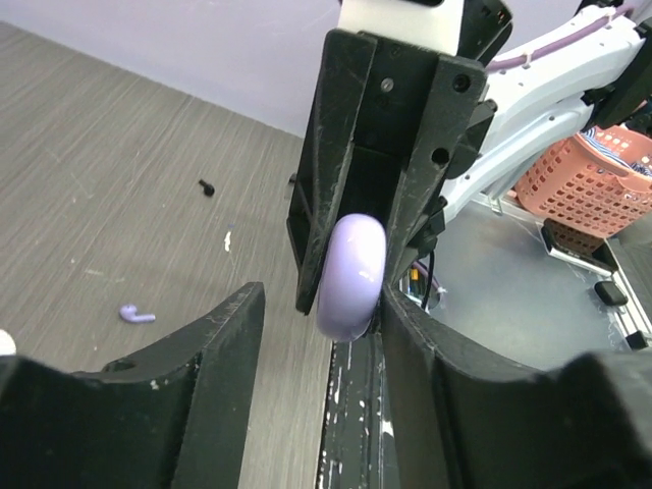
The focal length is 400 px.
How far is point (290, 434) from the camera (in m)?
0.378
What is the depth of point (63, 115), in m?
0.534
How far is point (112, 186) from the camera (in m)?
0.488
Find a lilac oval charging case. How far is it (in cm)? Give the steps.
Location: (354, 264)
Endpoints: (338, 340), (366, 215)
Size in the image = sqrt((366 - 338)**2 + (340 - 215)**2) = 128 px
Real size ~ 4.8 cm
Distance = focal length * real size / size in the image = 400 * 4.8 / 128 = 15.0 cm
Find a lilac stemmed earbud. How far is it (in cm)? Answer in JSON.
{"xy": [129, 315], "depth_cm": 38.9}
